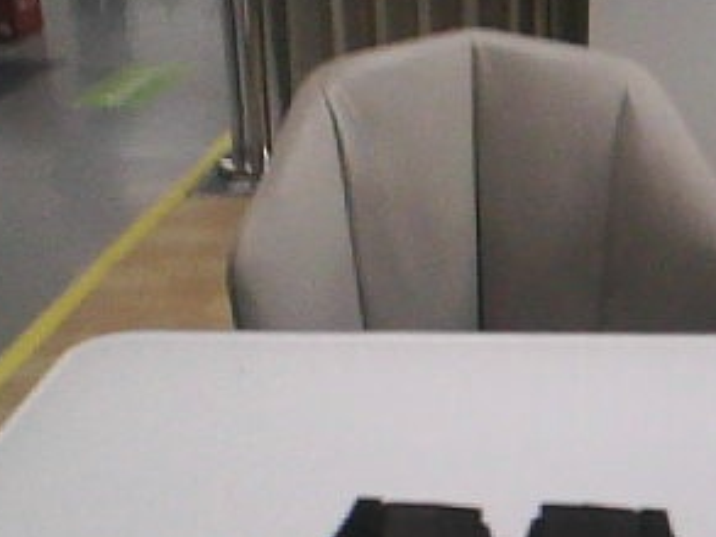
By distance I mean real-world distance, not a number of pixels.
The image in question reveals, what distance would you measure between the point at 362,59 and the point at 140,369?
0.428 m

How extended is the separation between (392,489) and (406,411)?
99mm

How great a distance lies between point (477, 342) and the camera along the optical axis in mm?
907

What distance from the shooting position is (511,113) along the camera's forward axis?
3.787ft

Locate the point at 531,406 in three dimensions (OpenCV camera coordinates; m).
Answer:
(0.118, 0.094, 0.806)

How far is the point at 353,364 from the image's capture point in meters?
0.883

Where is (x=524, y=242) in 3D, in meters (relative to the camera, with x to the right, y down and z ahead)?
(0.161, -0.025, 1.157)

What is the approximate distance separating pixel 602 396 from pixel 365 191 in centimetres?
39.7

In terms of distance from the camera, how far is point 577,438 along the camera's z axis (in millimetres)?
763

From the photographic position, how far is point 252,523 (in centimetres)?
69.5

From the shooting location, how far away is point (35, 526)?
70.6 centimetres

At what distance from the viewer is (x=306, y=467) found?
0.750 meters

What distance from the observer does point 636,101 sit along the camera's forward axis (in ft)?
3.699

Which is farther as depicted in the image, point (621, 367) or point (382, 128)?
point (382, 128)

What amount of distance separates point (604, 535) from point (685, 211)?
1008mm

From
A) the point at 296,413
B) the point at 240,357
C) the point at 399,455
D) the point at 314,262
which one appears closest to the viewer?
the point at 399,455

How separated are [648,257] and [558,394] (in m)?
0.318

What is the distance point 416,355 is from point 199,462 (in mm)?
201

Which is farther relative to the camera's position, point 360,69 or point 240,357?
point 360,69

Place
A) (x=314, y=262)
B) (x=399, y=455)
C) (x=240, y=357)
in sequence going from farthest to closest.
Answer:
(x=314, y=262), (x=240, y=357), (x=399, y=455)

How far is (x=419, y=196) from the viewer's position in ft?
3.790

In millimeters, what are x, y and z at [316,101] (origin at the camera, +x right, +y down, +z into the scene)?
(-38, -157, 1150)

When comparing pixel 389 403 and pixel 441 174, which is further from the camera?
pixel 441 174
